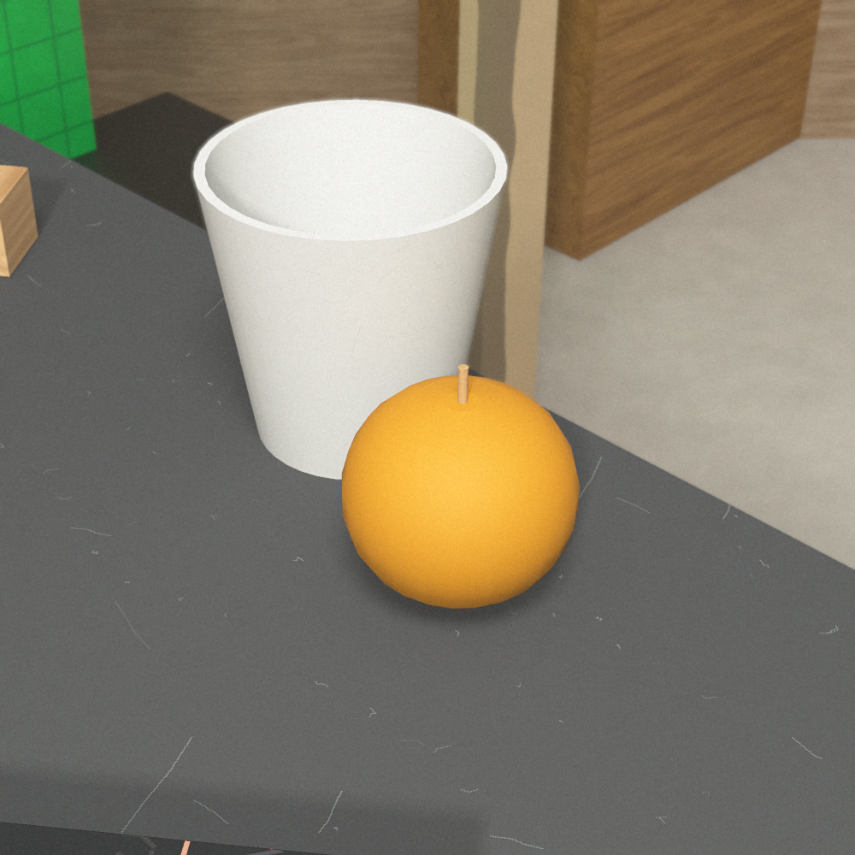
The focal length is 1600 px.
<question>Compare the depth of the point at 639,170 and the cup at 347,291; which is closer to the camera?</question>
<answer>That would be the cup at 347,291.</answer>
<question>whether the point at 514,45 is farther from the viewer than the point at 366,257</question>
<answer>Yes.</answer>
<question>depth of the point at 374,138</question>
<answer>Approximately 0.473 m.</answer>
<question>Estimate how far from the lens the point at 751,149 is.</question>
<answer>Looks like 2.591 m.</answer>
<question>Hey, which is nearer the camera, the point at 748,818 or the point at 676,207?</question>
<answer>The point at 748,818 is the nearer one.</answer>
